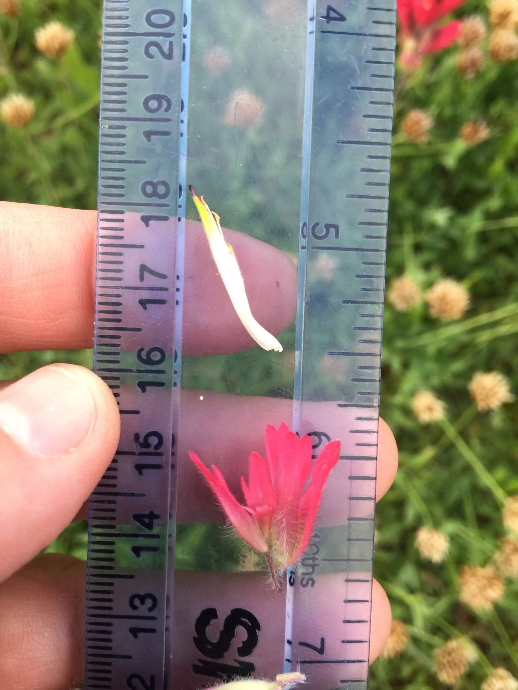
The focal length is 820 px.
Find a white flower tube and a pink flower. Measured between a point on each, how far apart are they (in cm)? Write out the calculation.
White flower tube: at (231, 275), depth ≈ 9.9 cm
Pink flower: at (276, 495), depth ≈ 9.7 cm
Offset in the image plane ≈ 2.7 cm
Depth offset = 9.9 − 9.7 = 0.2 cm
Straight-line distance = √(offset in the image plane² + depth offset²) = √(2.7² + 0.2²) = 2.7 cm
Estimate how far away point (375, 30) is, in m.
0.101
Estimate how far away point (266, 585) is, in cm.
10.1
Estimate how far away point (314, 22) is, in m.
0.101
